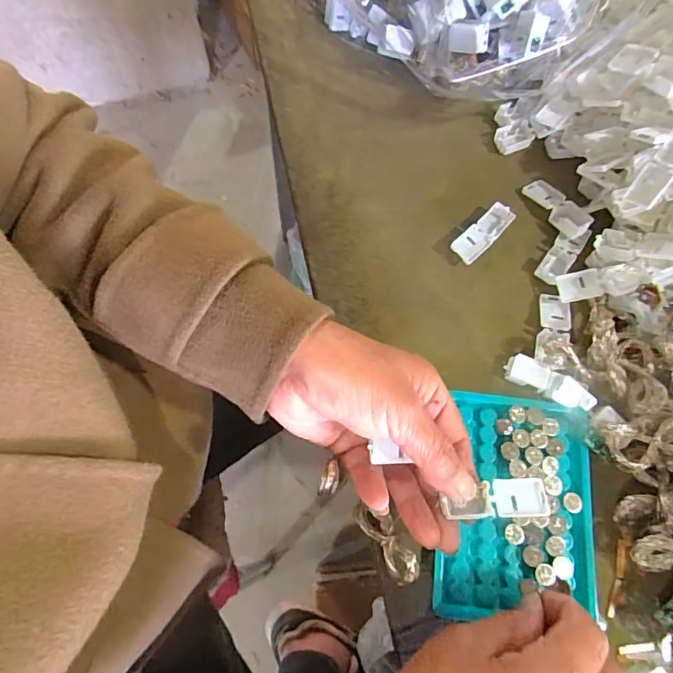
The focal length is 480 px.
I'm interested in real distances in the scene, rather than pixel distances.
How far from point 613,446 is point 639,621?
10.0 cm

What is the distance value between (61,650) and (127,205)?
196 millimetres

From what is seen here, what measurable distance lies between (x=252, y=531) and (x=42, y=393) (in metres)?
0.795

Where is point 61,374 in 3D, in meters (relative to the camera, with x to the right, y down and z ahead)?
(-0.110, 0.015, 0.194)

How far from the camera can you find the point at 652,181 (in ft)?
1.016

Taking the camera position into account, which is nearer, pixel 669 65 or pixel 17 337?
pixel 17 337

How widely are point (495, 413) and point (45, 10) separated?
1157mm

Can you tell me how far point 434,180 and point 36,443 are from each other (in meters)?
0.304

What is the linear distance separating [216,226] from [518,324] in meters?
0.212

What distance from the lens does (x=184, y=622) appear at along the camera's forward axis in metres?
0.404

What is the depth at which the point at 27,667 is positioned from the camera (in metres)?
0.163

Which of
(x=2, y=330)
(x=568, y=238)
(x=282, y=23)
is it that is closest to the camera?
(x=2, y=330)

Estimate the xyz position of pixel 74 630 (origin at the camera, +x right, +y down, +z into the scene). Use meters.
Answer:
(-0.100, 0.112, 0.184)

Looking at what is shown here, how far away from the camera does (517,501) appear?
25.5 cm

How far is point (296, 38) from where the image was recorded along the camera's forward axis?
15.67 inches

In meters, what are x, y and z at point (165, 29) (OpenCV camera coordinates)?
(-0.374, -0.673, 1.057)

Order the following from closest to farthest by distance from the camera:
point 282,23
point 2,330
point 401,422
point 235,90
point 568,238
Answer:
point 2,330
point 401,422
point 568,238
point 282,23
point 235,90

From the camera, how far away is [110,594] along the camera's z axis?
0.674ft

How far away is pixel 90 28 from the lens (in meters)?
0.992

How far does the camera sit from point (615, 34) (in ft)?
1.058

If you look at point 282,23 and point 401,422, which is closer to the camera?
point 401,422

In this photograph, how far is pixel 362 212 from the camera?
0.354 meters

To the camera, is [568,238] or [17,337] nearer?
[17,337]
